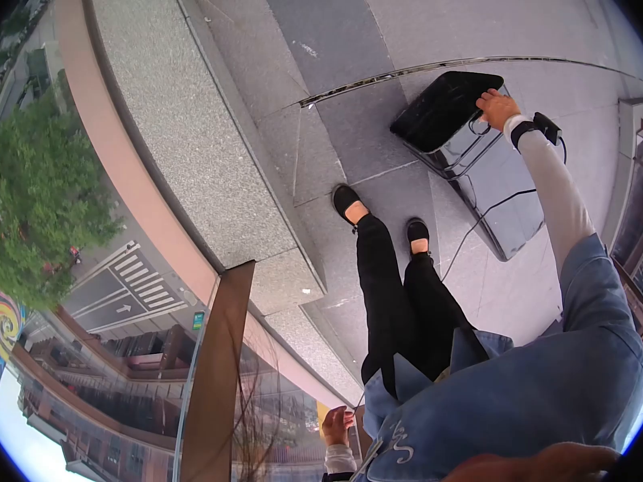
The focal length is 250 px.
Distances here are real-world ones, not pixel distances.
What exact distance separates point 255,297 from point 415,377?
581 millimetres

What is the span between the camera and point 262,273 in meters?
0.749

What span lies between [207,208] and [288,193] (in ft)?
0.921

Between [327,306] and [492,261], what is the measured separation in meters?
0.903

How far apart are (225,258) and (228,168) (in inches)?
10.86

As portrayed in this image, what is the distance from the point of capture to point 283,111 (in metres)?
0.685

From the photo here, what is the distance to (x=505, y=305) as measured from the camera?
1422 mm

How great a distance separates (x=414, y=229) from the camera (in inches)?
35.50

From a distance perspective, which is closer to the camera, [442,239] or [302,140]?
[302,140]

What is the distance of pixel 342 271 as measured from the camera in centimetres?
100.8

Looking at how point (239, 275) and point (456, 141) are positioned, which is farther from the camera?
point (239, 275)

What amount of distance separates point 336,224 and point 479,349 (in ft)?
2.061

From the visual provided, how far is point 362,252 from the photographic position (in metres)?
0.728

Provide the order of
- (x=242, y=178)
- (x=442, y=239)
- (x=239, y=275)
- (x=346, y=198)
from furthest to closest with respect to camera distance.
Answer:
1. (x=442, y=239)
2. (x=346, y=198)
3. (x=239, y=275)
4. (x=242, y=178)

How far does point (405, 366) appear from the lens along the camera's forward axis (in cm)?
40.6

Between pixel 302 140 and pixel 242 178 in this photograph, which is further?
pixel 302 140

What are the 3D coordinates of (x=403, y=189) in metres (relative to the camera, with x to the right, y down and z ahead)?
(0.290, -0.181, 0.827)

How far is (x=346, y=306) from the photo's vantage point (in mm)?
1128

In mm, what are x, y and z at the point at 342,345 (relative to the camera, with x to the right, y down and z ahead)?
(119, 575, 1274)

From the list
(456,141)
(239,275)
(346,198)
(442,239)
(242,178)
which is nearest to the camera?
(456,141)

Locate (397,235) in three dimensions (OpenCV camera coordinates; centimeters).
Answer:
(29.0, -2.2, 91.7)

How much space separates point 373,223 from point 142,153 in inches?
28.64

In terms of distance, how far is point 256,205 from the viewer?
2.073 feet
